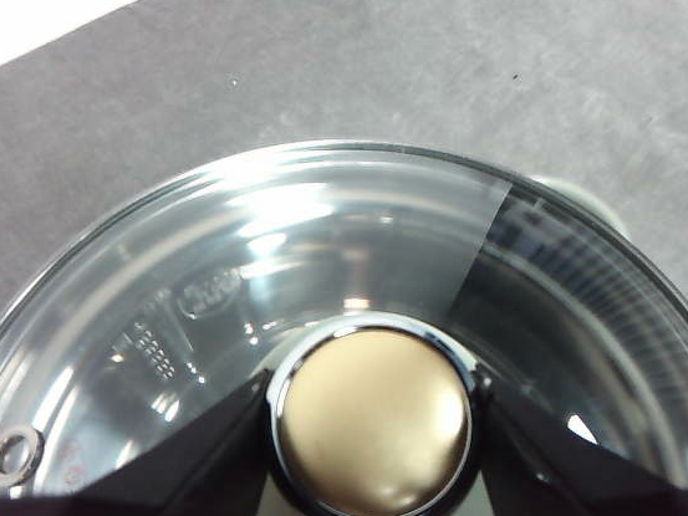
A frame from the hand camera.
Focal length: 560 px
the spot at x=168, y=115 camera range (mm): 434
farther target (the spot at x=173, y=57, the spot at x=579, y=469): spot at x=173, y=57
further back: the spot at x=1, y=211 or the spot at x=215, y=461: spot at x=1, y=211
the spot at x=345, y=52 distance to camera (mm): 476
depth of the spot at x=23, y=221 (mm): 384
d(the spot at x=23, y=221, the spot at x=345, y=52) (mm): 273
